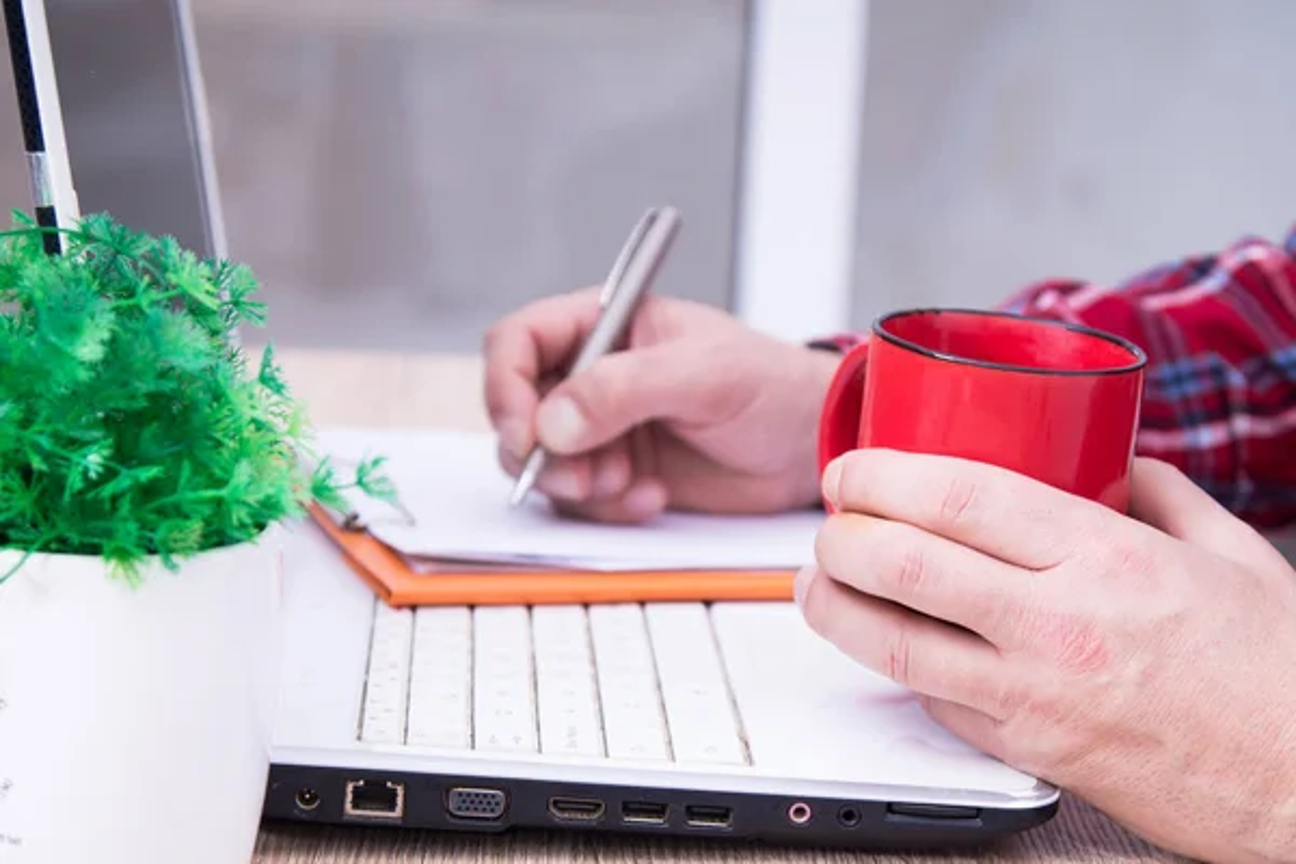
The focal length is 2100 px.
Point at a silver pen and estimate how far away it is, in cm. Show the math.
Pixel: (616, 307)
Edges: (513, 504), (668, 208)
Span in pixels = sqrt((668 - 513)^2 + (504 - 208)^2) = 334 px
True span: about 13.2 cm
Depth = focal length * true span / span in pixels = 2100 * 13.2 / 334 = 83.0 cm
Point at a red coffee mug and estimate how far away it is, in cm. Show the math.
Pixel: (992, 396)
Edges: (837, 379), (1135, 413)
Span in pixels = sqrt((1135 - 837)^2 + (413 - 379)^2) = 300 px
True span: about 8.3 cm
Depth = focal length * true span / span in pixels = 2100 * 8.3 / 300 = 58.1 cm
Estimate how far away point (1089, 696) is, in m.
0.571
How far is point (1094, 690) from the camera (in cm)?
57.0
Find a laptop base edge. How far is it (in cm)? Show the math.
Pixel: (627, 811)
Edges: (271, 791), (1042, 824)
Span in pixels = sqrt((1042 - 271)^2 + (824 - 791)^2) = 772 px
True span: about 21.0 cm
Depth = focal length * true span / span in pixels = 2100 * 21.0 / 772 = 57.1 cm
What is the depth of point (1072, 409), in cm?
57.0
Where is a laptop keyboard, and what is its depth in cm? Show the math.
Pixel: (554, 681)
Edges: (368, 672), (731, 694)
Span in pixels = sqrt((731 - 368)^2 + (694 - 672)^2) = 364 px
True span: about 10.8 cm
Depth = focal length * true span / span in pixels = 2100 * 10.8 / 364 = 62.3 cm
